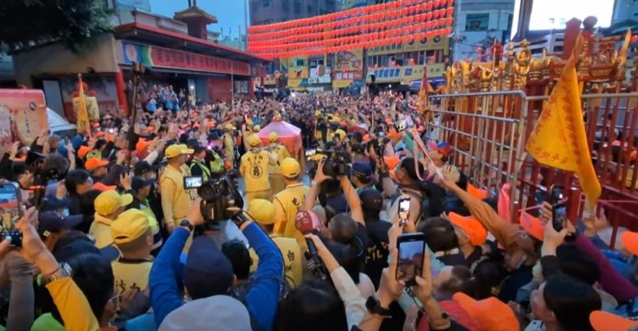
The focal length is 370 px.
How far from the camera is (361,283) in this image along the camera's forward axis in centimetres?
214

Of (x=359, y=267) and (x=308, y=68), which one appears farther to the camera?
(x=308, y=68)

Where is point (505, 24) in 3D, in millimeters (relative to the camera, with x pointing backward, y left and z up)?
(-32920, -15646, 11881)

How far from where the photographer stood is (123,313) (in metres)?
2.05

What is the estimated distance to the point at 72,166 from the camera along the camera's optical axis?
17.8 feet

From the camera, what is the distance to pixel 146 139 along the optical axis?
762 cm

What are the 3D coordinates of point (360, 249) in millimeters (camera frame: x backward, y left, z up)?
(-2416, -259, -539)

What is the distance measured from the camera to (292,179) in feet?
12.5

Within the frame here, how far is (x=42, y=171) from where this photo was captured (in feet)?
13.2

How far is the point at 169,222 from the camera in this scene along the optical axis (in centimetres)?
399

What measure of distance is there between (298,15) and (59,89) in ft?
156

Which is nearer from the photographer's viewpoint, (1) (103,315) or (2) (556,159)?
(1) (103,315)

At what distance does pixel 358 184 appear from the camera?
12.9ft

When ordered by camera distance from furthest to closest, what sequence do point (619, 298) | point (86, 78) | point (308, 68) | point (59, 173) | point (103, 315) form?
1. point (308, 68)
2. point (86, 78)
3. point (59, 173)
4. point (619, 298)
5. point (103, 315)

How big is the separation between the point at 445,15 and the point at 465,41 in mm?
8349

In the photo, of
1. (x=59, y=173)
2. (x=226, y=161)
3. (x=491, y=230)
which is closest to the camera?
(x=491, y=230)

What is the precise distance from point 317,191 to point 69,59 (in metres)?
13.7

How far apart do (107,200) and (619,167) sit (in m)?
4.65

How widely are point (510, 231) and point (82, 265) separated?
248 cm

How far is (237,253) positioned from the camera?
2056mm

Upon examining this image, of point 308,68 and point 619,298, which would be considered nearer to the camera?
point 619,298

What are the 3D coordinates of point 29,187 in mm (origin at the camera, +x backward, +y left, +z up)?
(-3554, 2920, -219)

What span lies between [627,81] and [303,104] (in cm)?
1624
